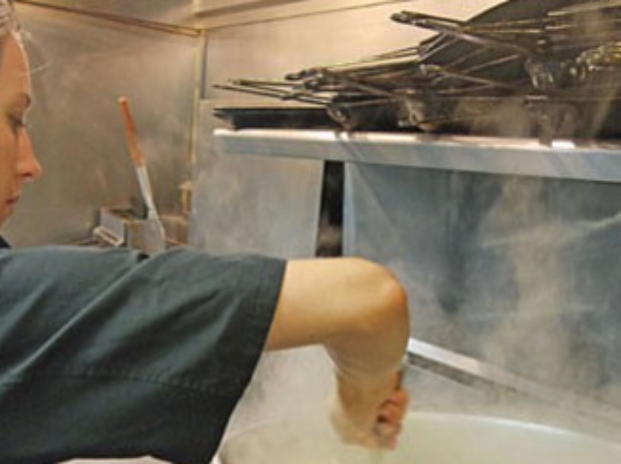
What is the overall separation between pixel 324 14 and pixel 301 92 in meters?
0.77

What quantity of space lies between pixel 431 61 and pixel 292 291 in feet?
1.86

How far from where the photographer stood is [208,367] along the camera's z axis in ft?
2.37

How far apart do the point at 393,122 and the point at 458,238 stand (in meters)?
0.47

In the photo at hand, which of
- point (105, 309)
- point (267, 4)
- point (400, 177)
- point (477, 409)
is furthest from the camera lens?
point (267, 4)

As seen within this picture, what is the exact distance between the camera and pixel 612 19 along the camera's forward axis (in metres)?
1.04

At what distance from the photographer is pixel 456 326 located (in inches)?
77.4

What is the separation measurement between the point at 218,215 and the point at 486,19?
5.40ft

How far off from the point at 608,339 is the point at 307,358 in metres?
0.68

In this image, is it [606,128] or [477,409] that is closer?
[606,128]

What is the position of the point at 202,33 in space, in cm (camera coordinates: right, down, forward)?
(-31, -57, 302)

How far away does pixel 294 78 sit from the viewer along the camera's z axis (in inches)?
63.7

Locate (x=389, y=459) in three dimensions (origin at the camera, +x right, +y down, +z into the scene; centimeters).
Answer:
(10, 28, 128)

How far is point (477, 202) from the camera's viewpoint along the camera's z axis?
6.32 feet

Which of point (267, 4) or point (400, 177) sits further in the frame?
point (267, 4)

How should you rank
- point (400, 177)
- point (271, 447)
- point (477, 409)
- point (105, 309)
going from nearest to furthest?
1. point (105, 309)
2. point (271, 447)
3. point (477, 409)
4. point (400, 177)

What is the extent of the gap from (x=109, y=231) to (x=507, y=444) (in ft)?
6.16

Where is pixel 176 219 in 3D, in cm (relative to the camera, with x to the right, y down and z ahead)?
(-39, -4, 303)

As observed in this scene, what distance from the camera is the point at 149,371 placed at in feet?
2.36

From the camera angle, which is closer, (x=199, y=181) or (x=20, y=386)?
(x=20, y=386)

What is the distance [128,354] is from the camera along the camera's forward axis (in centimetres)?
72

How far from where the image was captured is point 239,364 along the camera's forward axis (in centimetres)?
73

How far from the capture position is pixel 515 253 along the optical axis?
1820 millimetres
